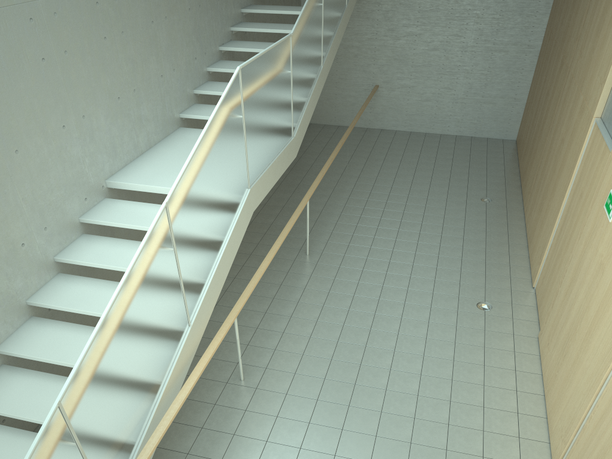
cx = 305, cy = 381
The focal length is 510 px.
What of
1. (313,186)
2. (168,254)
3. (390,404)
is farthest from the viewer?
(313,186)

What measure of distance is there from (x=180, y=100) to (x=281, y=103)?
5.68 feet

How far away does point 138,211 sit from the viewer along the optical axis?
4983mm

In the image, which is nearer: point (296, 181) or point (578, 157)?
point (578, 157)

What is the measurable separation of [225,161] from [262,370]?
2099mm

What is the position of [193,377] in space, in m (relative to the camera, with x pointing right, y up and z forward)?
(-0.90, 0.03, 4.08)

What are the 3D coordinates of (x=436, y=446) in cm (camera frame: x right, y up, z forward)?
(120, -60, 466)

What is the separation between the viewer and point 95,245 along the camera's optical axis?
481cm

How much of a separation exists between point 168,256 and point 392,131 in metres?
9.30

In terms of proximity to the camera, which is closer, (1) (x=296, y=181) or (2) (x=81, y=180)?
(2) (x=81, y=180)

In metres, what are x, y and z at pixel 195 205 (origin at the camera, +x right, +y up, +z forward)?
(-0.84, 1.33, 3.83)

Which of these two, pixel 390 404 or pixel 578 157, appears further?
pixel 578 157

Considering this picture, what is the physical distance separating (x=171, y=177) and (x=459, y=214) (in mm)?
4873

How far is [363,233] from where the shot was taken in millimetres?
7687

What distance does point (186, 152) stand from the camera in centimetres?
577

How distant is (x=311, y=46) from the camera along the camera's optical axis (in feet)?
19.8

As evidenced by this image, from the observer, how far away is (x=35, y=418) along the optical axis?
151 inches

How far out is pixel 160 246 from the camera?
3.44m

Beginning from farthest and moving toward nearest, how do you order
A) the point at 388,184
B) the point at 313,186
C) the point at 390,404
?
the point at 388,184 → the point at 313,186 → the point at 390,404

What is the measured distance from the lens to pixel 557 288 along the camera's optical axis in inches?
212

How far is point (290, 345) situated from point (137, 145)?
2767 millimetres

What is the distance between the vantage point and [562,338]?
4.88 meters

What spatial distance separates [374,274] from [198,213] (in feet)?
11.2
